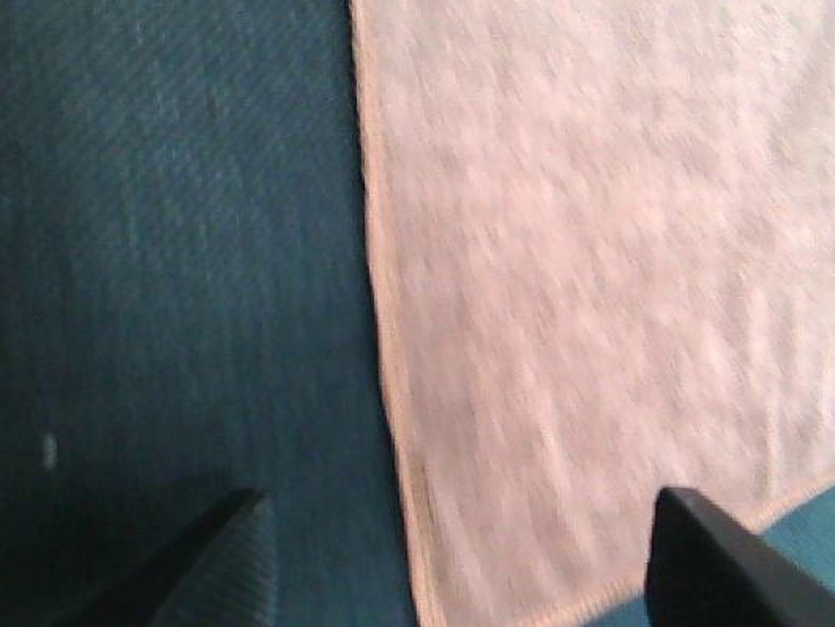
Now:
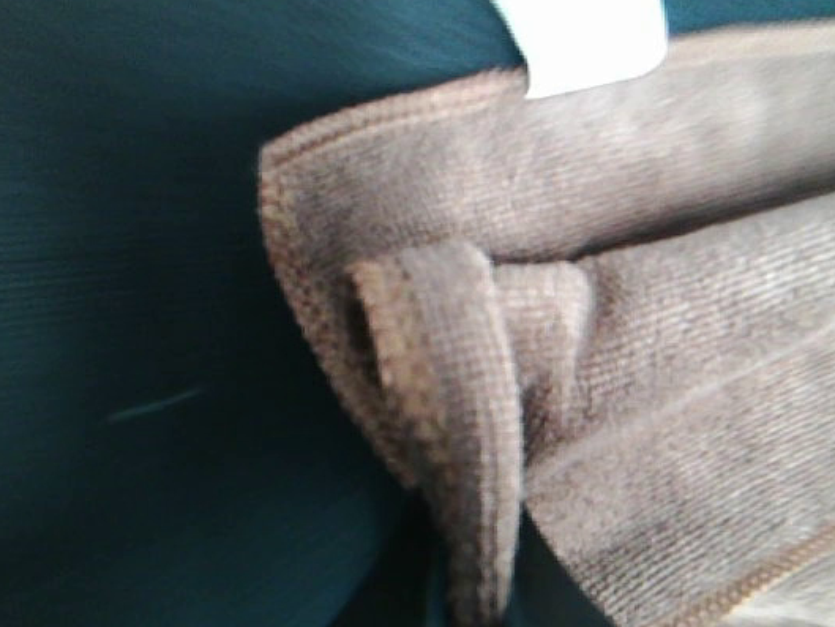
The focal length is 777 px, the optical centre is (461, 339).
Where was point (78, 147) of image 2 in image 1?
out of view
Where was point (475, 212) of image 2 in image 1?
out of view
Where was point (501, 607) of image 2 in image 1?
on the gripper
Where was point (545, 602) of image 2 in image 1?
on the gripper
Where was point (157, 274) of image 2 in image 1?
out of view
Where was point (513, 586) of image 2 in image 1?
on the gripper
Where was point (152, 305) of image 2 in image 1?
out of view
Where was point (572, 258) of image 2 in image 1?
out of view
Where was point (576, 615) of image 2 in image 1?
on the gripper
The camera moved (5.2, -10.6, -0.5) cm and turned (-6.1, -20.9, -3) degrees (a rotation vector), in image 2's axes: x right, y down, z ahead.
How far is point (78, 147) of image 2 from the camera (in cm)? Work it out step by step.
Same point in image 1: out of view, so can't triangulate
Estimated depth ≈ 12.0 cm
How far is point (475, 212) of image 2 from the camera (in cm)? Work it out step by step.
Same point in image 1: out of view, so can't triangulate
Estimated depth ≈ 14.0 cm
